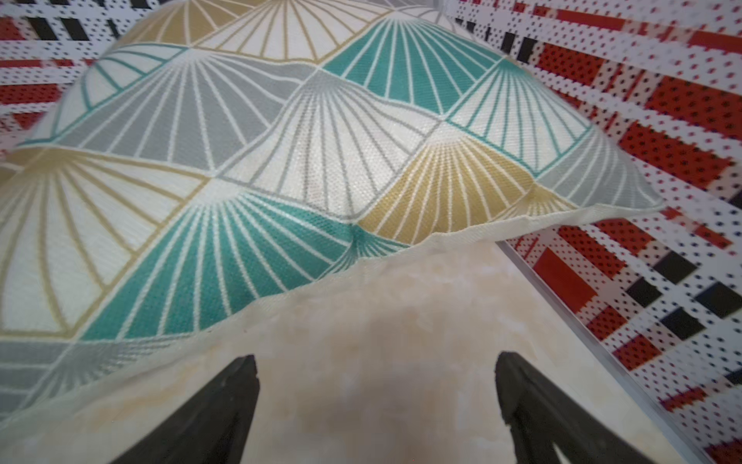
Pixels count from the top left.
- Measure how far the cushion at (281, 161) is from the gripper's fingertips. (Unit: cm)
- About 9.8 centimetres
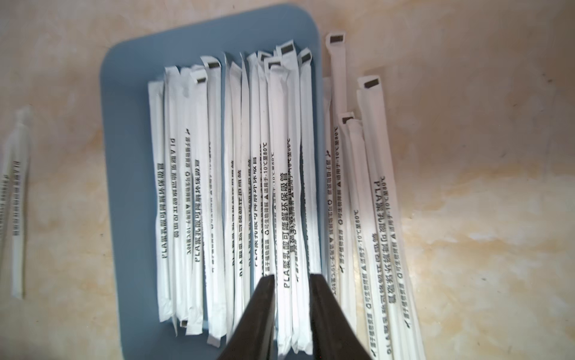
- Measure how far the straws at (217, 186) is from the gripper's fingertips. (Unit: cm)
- About 11.8 centimetres
